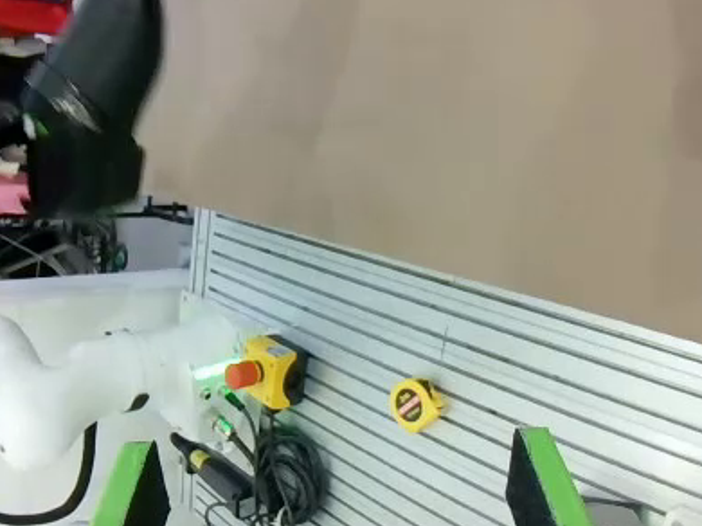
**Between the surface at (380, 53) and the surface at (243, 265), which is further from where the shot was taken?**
The surface at (243, 265).

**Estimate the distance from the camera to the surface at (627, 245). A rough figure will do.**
43 centimeters.

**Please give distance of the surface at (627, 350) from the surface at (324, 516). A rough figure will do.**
51 centimeters.

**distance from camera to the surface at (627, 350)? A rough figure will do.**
57 centimeters.

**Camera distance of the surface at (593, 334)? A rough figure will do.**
59 centimeters.

